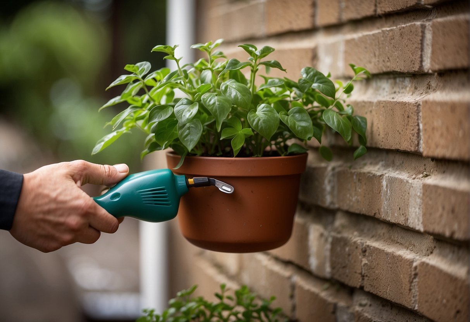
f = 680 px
Grasp planning: width of the potted plant at column 235, row 137? Use a full sentence.
The real width of the potted plant at column 235, row 137 is roughly 31.0 cm.
I need the width of the terracotta pot. Use a full sentence.
Side to side, the width of the terracotta pot is about 14.7 cm.
Sanity check: how long is the pot rim really? Use a full sentence.
The overall length of the pot rim works out to 16.4 cm.
For this image, determine the depth of the potted plant at column 235, row 137. Use a full sentence.
The potted plant at column 235, row 137 has a depth from the camera of 79.1 cm.
